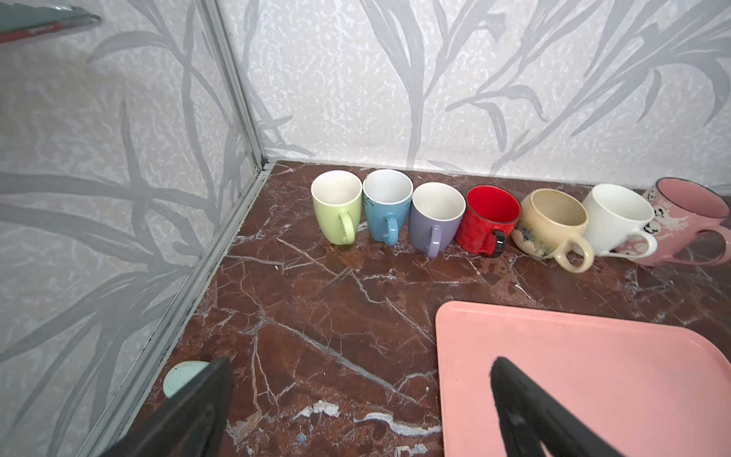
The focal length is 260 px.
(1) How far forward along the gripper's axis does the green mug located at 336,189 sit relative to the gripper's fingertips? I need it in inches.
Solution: 14.5 in
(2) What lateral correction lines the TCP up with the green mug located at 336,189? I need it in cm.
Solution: 4.8 cm to the left
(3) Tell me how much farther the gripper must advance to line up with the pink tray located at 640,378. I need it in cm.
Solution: 15.0 cm
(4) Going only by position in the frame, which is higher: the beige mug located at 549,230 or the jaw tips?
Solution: The beige mug located at 549,230
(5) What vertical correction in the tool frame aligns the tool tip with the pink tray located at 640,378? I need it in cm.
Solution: 22.4 cm down
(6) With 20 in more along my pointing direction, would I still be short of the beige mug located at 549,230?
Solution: No
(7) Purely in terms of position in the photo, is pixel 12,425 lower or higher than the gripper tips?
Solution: Lower
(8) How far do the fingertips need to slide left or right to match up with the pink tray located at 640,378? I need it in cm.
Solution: 35.8 cm to the right
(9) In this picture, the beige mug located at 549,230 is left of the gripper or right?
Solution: Right
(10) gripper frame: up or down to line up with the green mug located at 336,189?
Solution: Down
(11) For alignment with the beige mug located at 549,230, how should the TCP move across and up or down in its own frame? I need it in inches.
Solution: 11.3 in to the right and 3.7 in down
